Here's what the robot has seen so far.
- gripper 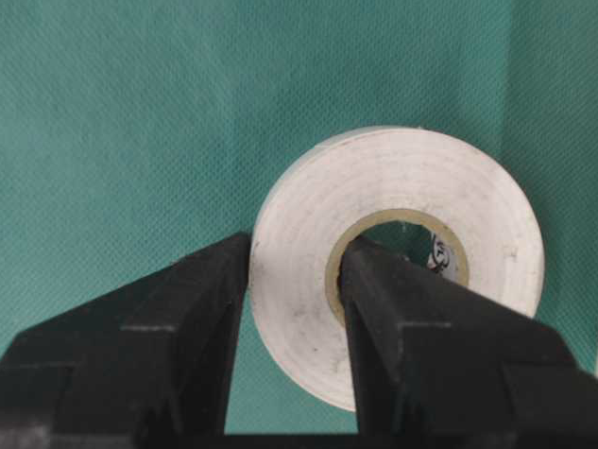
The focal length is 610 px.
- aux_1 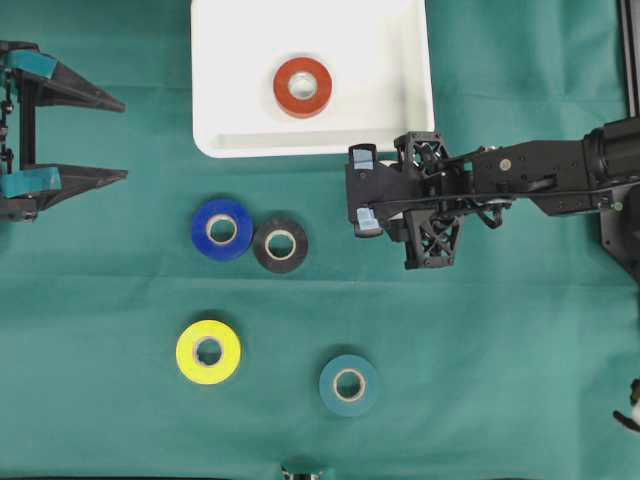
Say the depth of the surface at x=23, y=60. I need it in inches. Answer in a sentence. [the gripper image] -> Its depth is about 6 in.
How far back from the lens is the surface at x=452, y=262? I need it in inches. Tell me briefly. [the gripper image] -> Around 6 in.
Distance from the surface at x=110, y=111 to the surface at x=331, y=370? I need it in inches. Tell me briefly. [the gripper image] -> Just about 3 in.
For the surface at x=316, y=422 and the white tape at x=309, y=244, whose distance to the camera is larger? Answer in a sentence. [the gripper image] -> The surface at x=316, y=422 is the farther one.
